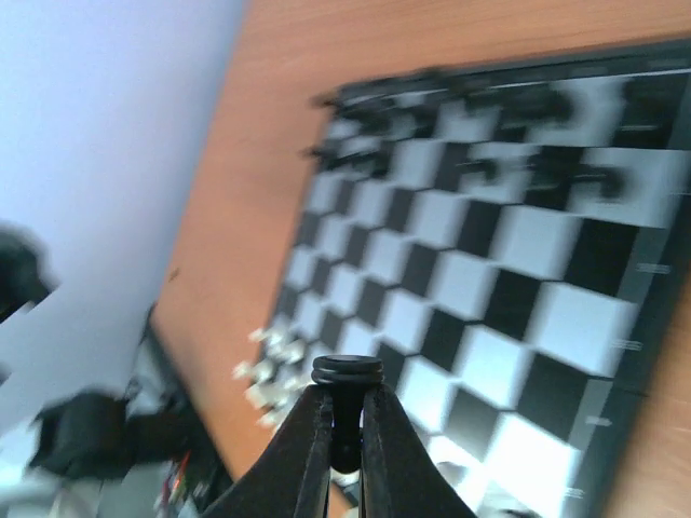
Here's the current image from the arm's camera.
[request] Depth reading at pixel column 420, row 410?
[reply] around 0.236 m
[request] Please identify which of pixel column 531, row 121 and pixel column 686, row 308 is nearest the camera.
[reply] pixel column 686, row 308
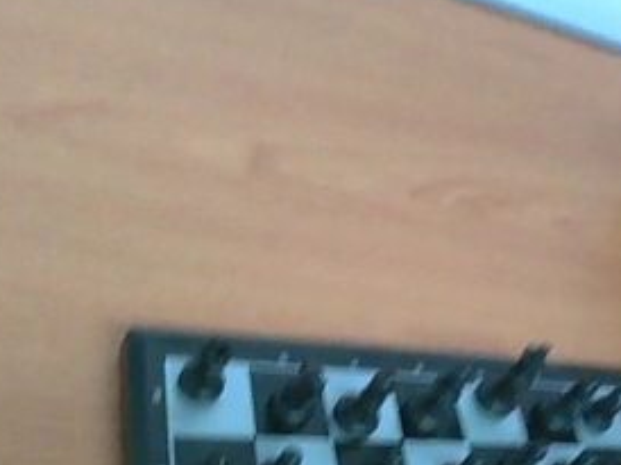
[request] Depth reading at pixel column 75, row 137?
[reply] around 0.426 m
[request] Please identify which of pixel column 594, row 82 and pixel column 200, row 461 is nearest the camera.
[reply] pixel column 200, row 461
